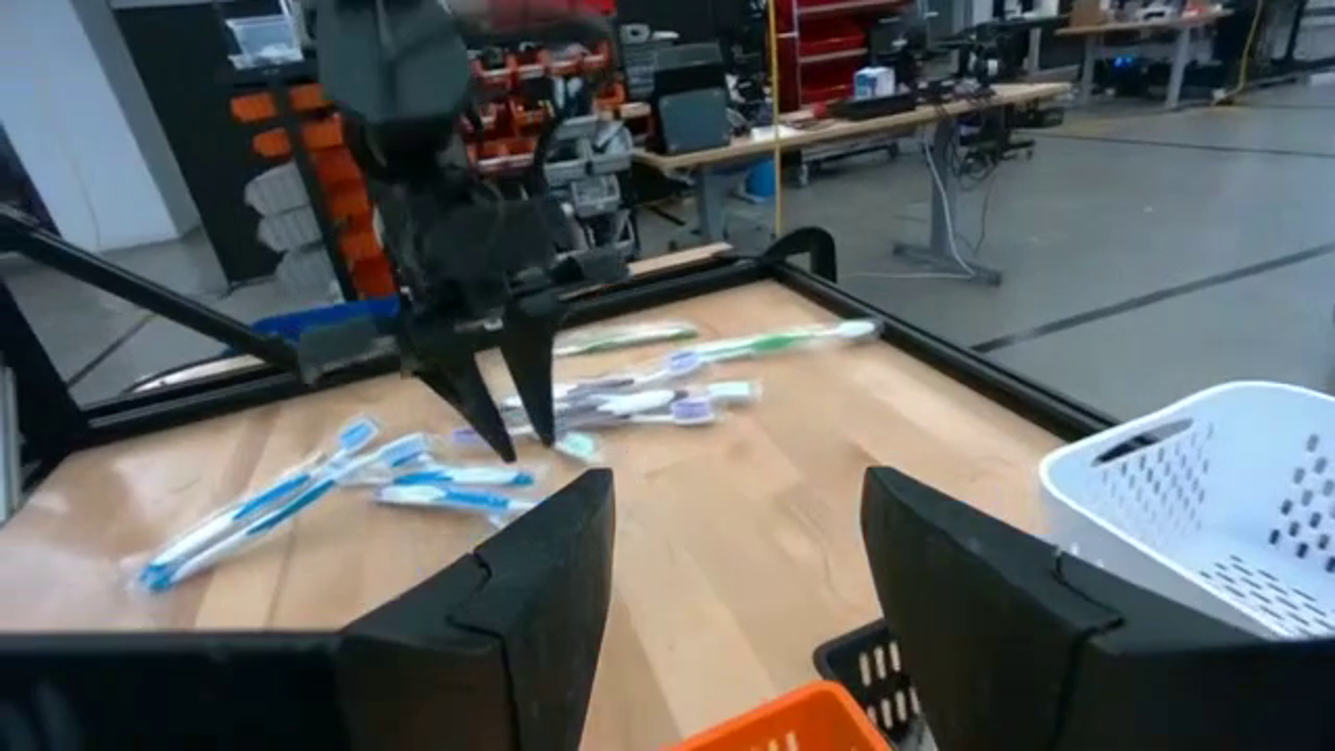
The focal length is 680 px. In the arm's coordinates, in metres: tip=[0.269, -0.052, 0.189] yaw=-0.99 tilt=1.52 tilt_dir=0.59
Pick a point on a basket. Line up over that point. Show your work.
Basket: at (1190, 497)
Where the gripper would land: below the picture
Gap right in the picture ≈ 0.217 m
Gap up in the picture ≈ 0.179 m
Picture right, in the arm's axes = (cos(yaw), sin(yaw)) = (cos(-0.99), sin(-0.99)) = (0.549, -0.836)
Picture up, in the arm's axes = (-sin(yaw), cos(yaw)) = (0.836, 0.549)
Move = gap right · picture right + gap up · picture up = 0.217 · (0.549, -0.836) + 0.179 · (0.836, 0.549) = (0.269, -0.083) m
Target = tip + move = (0.269, -0.052) + (0.269, -0.083) = (0.538, -0.135) m
Distance to move = √(0.269² + (-0.083)²) = 0.282 m
Lined up before moving (within 0.02 m)? 0.282 ≥ 0.02, so no
